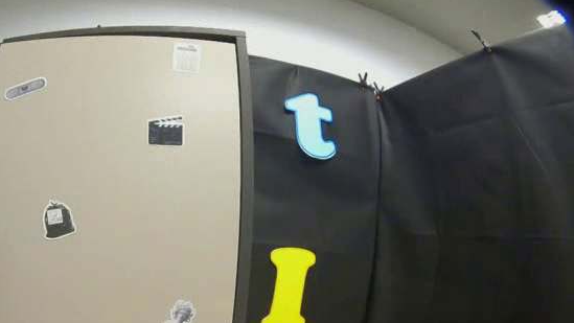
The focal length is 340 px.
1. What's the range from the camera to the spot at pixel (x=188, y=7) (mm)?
about 1224 millimeters
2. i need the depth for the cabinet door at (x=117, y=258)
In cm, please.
about 32.6 centimeters
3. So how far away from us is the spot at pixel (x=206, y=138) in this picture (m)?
about 0.420 meters
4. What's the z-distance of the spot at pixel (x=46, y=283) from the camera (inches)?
about 10.9 inches
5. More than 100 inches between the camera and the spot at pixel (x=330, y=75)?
nope
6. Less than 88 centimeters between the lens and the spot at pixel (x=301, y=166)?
nope
